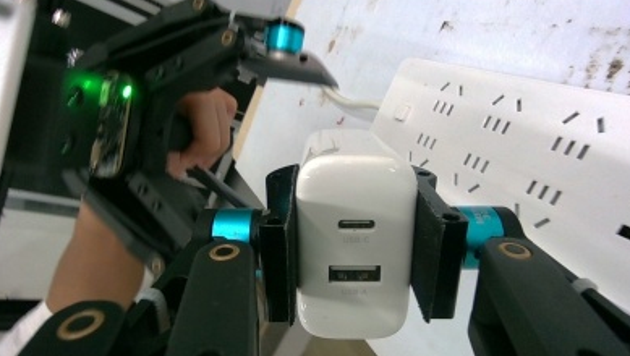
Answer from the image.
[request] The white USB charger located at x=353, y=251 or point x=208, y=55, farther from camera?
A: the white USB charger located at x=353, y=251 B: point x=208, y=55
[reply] B
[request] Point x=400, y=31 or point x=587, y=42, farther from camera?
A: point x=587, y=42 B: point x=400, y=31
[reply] B
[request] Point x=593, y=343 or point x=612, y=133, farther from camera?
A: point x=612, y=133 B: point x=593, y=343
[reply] A
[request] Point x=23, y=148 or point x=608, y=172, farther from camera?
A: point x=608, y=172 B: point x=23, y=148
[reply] A
